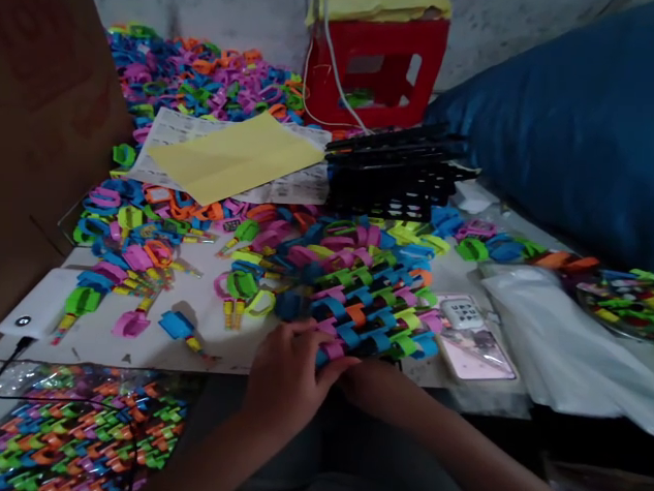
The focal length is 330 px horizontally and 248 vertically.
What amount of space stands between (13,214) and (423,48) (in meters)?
0.86

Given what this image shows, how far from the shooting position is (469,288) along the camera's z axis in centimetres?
55.6

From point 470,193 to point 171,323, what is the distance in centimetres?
63.3

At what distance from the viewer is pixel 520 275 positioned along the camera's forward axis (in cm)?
55.4

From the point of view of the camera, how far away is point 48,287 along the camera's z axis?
415 mm

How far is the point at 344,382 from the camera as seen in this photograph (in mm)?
349

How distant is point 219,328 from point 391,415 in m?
0.26

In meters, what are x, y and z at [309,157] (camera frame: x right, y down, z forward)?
(-0.043, -0.246, 0.726)

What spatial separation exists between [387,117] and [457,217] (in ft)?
1.36

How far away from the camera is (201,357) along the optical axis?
394mm

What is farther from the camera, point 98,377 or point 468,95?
point 468,95

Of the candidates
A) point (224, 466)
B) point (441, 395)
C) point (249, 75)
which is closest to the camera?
point (224, 466)

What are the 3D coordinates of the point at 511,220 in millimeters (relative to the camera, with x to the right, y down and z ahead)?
(357, -60, 740)

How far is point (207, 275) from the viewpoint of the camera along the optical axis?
50.5 cm

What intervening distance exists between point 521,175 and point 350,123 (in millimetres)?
406

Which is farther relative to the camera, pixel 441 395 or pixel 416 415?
pixel 441 395

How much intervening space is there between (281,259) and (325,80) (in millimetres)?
580

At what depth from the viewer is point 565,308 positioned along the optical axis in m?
0.52

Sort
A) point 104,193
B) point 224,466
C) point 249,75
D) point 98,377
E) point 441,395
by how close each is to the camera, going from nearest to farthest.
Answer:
1. point 224,466
2. point 441,395
3. point 104,193
4. point 98,377
5. point 249,75

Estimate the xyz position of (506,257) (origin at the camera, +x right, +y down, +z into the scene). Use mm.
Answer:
(305, 32, 638)

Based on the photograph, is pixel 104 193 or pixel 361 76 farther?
pixel 361 76

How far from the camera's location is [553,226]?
67.6 centimetres

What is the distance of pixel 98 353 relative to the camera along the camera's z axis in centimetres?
37.5
